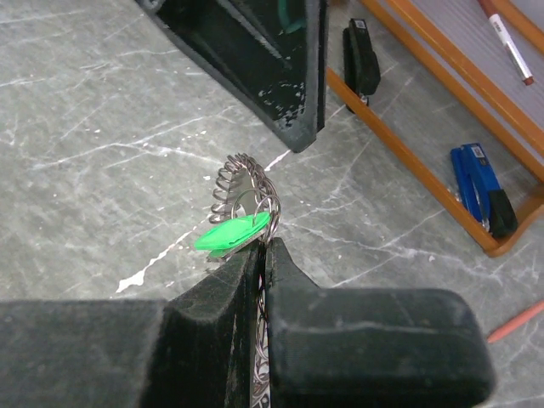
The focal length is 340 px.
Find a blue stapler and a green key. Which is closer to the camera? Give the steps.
Blue stapler: at (486, 201), depth ≈ 48.1 cm
Green key: at (235, 231), depth ≈ 13.9 cm
Compare the depths: 13.9 < 48.1
Answer: green key
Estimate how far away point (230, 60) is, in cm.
13.3
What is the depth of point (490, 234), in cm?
48.5
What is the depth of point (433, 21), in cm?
42.5
